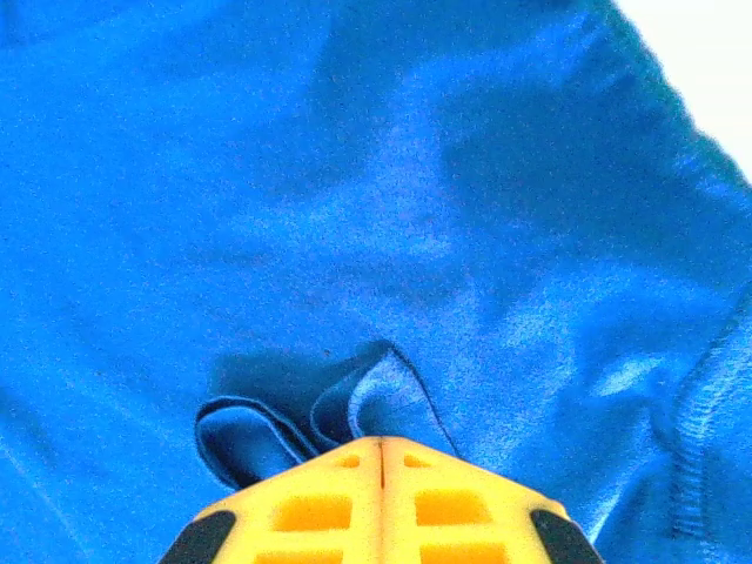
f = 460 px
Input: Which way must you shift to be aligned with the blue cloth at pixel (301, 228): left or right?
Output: Looks like left.
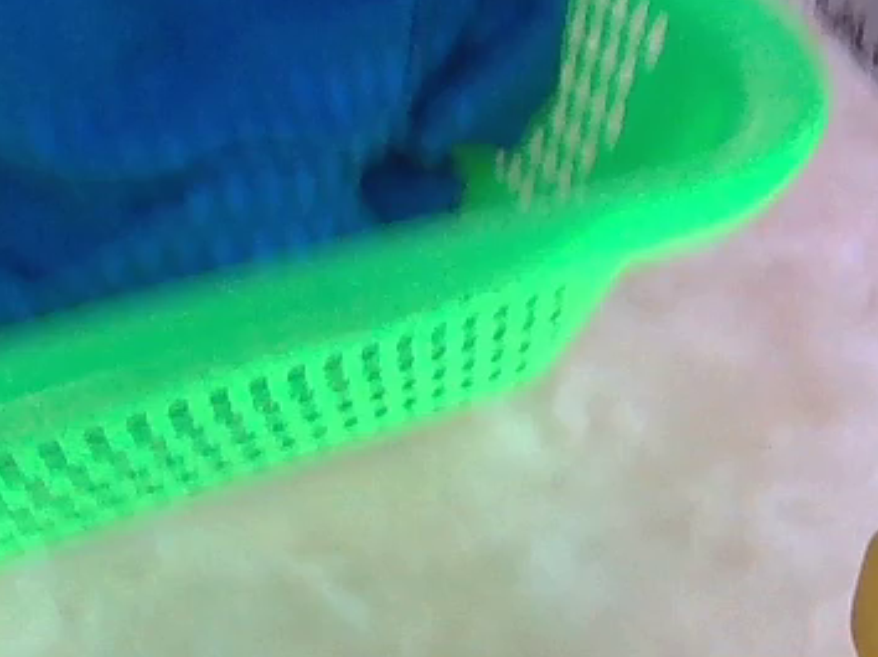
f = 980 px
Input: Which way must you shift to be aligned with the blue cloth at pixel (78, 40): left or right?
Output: Looks like left.
